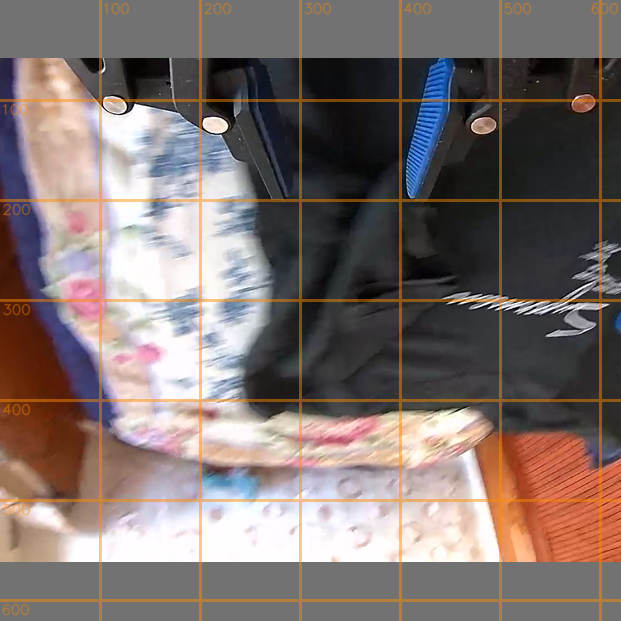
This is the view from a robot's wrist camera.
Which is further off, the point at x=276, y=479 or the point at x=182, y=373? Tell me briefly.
Farther: the point at x=276, y=479
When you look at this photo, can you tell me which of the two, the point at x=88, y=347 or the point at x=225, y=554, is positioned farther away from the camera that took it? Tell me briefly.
The point at x=225, y=554 lies farther out.
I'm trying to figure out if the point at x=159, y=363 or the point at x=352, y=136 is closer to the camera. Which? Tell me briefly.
The point at x=352, y=136 is closer.
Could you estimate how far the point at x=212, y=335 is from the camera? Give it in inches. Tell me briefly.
27.3 in.
